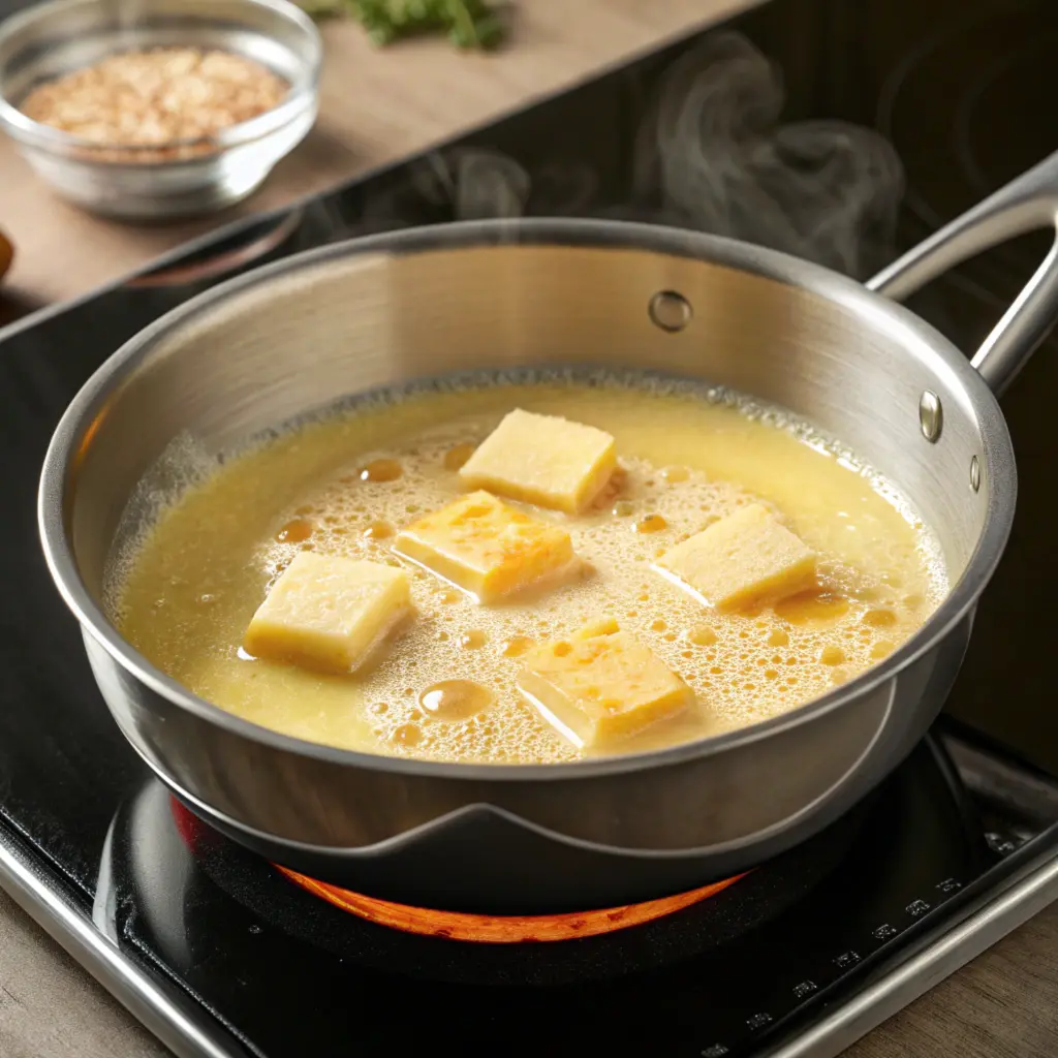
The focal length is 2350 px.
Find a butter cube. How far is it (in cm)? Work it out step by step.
Pixel: (487, 547)
Edges: (398, 536), (573, 556)
Apparent span = √((573 − 398)² + (556 − 536)²) = 176 px
Real span ≈ 4.5 cm
Depth = focal length × real span ÷ apparent span = 2350 × 4.5 ÷ 176 = 60.1 cm
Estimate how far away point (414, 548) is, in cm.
61.0
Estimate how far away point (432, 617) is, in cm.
59.3
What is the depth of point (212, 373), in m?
0.640
